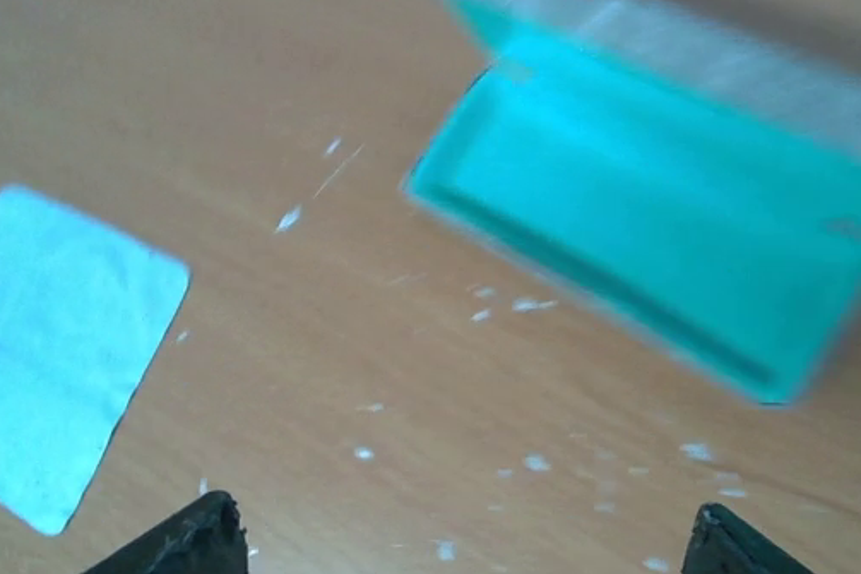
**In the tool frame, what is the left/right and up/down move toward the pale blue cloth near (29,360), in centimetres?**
You'd move 21 cm to the left and 10 cm down.

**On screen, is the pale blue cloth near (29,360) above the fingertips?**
Yes.

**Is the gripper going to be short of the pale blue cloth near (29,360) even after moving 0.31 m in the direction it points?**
No.

